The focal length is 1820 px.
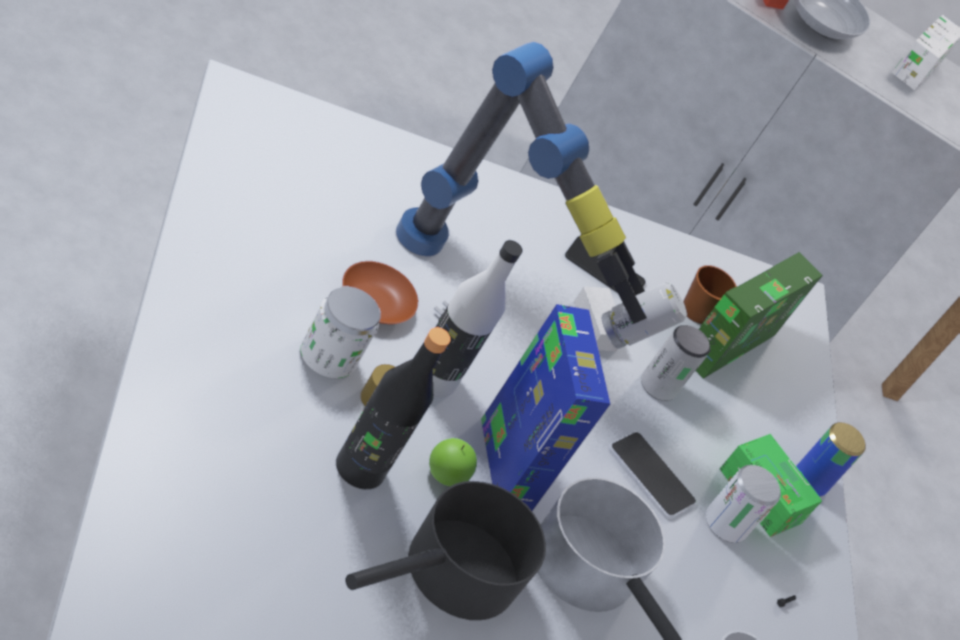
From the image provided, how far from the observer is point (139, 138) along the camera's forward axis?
4.106m

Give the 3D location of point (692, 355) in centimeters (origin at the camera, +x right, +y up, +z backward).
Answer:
(33.3, -5.6, -285.6)

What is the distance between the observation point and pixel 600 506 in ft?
8.793

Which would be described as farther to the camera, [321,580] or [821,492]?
[821,492]

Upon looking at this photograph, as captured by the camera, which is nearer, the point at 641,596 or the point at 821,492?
the point at 641,596

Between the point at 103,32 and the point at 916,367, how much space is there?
2125 millimetres

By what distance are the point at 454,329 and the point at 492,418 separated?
15.8 centimetres

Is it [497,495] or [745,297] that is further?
[745,297]

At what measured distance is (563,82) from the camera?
4.893m

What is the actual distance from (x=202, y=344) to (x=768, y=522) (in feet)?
3.008

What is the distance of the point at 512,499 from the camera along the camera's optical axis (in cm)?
255.2

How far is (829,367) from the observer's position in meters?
3.166

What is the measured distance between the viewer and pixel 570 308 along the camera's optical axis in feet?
8.439

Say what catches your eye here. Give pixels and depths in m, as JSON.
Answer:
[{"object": "jar", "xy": [657, 313], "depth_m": 2.691}]

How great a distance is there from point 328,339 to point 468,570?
1.274 feet

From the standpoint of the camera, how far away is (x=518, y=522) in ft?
8.413

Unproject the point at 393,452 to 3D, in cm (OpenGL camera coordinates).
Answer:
(-12.0, -18.3, -251.8)

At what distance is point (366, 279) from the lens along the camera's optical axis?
9.314ft
